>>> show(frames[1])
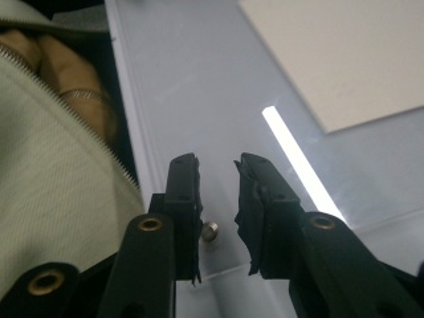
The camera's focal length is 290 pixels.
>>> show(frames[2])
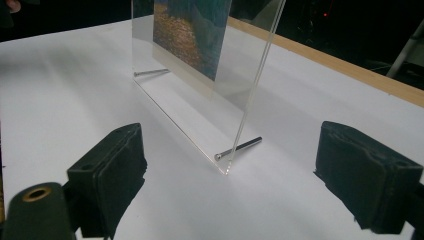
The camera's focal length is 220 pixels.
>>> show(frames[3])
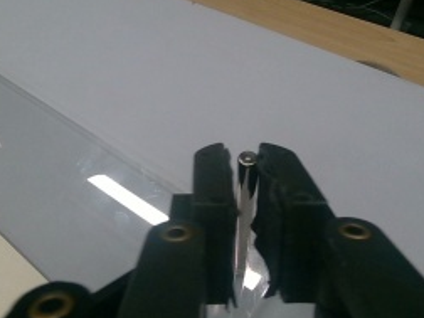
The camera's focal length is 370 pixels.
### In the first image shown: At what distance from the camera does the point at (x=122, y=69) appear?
19.6 cm

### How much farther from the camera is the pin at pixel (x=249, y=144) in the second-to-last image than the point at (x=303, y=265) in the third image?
18.5 cm

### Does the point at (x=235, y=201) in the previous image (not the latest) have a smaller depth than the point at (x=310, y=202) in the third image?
no

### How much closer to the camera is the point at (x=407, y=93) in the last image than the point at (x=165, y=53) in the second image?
4.1 cm

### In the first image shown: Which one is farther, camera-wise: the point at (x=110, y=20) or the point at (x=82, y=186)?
the point at (x=110, y=20)

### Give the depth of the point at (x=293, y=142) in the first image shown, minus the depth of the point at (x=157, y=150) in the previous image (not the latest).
-8.0 cm

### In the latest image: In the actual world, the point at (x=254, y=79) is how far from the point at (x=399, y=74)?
12.2 cm

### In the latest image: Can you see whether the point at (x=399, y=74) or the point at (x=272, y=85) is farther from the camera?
the point at (x=399, y=74)

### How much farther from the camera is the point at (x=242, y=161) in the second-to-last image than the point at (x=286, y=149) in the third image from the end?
7.3 cm

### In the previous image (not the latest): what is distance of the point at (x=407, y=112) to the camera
32.0 cm

